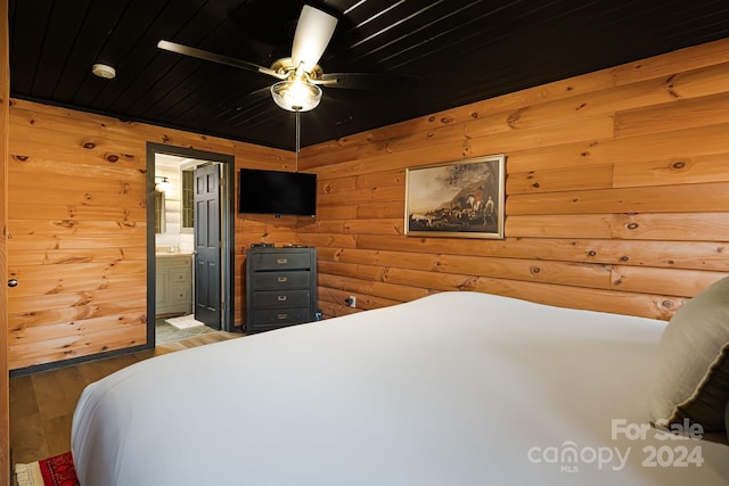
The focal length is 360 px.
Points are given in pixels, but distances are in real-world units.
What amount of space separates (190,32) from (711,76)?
2848 millimetres

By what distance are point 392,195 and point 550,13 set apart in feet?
6.53

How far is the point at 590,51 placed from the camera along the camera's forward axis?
2100mm

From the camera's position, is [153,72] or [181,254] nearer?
[153,72]

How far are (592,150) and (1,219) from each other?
3034 mm

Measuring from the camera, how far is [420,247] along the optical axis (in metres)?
3.28

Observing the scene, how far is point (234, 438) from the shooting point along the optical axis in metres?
0.74

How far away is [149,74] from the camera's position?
2.46 meters

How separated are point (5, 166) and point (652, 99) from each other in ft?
10.4

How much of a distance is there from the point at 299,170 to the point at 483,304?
332cm

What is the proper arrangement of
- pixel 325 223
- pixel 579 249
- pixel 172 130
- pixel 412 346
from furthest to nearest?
1. pixel 325 223
2. pixel 172 130
3. pixel 579 249
4. pixel 412 346

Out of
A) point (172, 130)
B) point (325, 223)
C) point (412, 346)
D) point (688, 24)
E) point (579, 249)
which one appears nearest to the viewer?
point (412, 346)

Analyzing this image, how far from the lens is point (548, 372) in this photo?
1.08 meters

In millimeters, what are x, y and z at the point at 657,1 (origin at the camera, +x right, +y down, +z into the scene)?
(1352, -1113, 1647)

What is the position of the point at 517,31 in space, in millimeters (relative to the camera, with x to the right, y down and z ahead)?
(821, -1136, 1916)

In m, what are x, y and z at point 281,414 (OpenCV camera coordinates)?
(-0.19, 0.40, 0.83)

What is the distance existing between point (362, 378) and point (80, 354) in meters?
3.32

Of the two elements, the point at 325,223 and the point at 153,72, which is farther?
the point at 325,223

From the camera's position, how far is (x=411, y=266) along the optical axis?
3.34m

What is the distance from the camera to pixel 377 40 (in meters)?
2.00

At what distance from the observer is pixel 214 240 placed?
165 inches

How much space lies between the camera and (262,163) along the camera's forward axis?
434 cm

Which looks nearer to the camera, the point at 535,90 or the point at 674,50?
the point at 674,50
